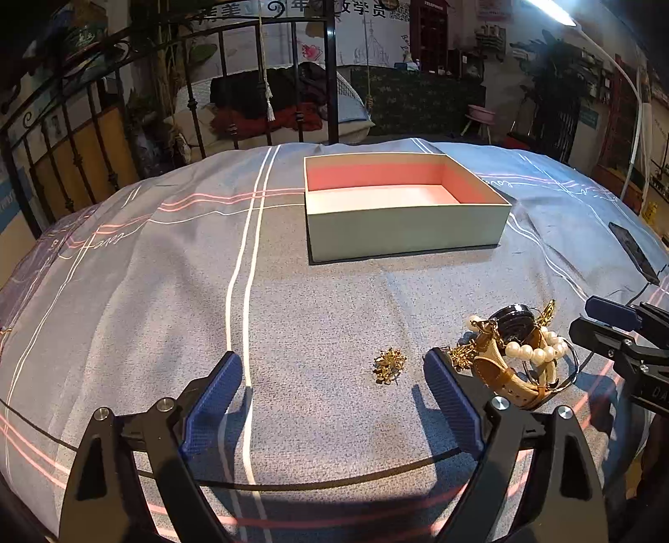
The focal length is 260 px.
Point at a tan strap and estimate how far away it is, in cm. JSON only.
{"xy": [508, 334], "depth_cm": 13.3}
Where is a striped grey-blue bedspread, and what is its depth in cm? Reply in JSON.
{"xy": [167, 292], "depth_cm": 18.9}
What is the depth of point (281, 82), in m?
1.199
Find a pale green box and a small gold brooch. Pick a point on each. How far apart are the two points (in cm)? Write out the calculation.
Pale green box: at (401, 226), depth ≈ 20.8 cm
Small gold brooch: at (388, 365), depth ≈ 14.1 cm
Gap in the image plane ≈ 9.8 cm
Depth gap = 20.8 - 14.1 = 6.7 cm
Straight-line distance = sqrt(gap in the image plane^2 + depth gap^2) = sqrt(9.8^2 + 6.7^2) = 11.9 cm
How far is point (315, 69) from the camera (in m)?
1.298
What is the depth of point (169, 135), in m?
0.919
